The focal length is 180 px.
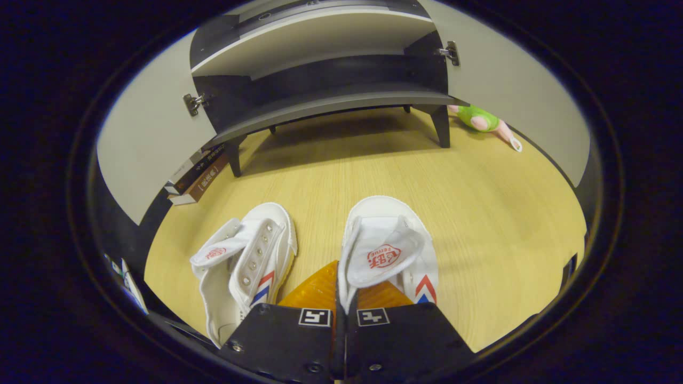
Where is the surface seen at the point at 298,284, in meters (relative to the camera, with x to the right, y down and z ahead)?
(-0.049, 0.111, 0.162)

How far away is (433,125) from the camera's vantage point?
38.2cm

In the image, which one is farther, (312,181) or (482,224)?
(312,181)

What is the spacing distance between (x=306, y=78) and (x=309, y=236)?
50.2 cm

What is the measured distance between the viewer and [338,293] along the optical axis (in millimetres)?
97

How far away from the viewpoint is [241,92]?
0.320 m

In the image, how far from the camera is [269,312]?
0.062 meters

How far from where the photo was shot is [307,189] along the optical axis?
0.274 meters

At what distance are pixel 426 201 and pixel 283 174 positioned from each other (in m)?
0.257

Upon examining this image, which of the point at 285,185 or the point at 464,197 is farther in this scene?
the point at 285,185

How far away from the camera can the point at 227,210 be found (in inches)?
10.67

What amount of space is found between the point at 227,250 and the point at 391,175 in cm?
24.8

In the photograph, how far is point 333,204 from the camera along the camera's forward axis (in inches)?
9.50

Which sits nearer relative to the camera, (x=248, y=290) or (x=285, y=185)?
(x=248, y=290)

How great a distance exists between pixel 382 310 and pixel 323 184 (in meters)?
0.232

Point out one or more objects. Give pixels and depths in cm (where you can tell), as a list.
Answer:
- pale wood-grain floor (373, 176): 26.9 cm
- green toy (480, 118)

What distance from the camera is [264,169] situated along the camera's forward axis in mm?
346

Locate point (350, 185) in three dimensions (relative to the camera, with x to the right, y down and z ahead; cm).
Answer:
(1.2, -1.8, 26.2)
